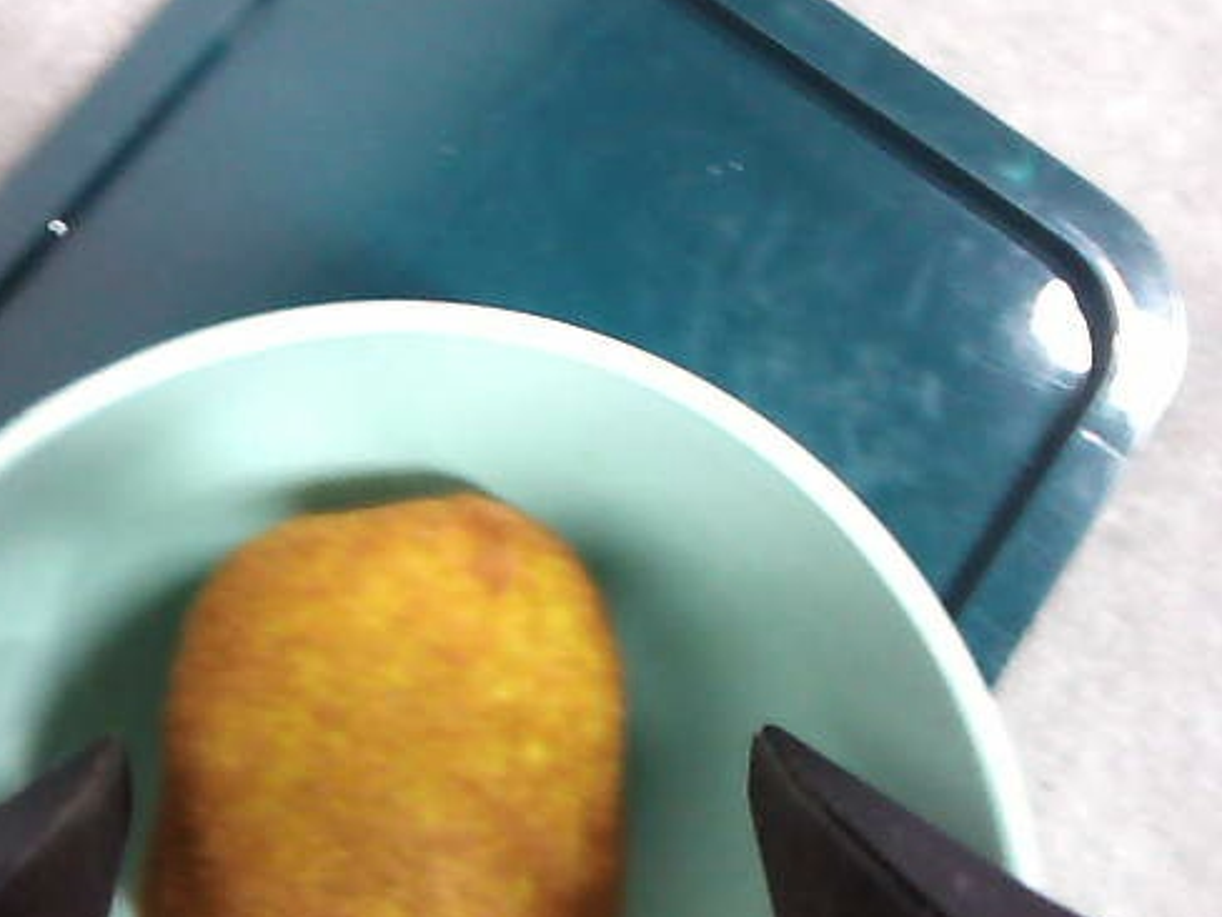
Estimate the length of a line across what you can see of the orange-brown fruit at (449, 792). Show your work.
Actual span ≈ 5.0 cm
Opposite edges: (160, 787), (621, 795)
Apparent span = √((621 − 160)² + (795 − 787)²) = 461 px
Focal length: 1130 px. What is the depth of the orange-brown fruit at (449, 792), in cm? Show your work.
Distance from the camera = focal length × actual span / apparent span = 1130 × 5.0 / 461 = 12.3 cm
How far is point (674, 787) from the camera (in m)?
0.151
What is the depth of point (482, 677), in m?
0.119
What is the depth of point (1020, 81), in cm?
19.3
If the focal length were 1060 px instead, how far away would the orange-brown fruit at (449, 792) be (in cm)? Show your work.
Distance from the camera = focal length × actual span / apparent span = 1060 × 5.0 / 461 = 11.5 cm
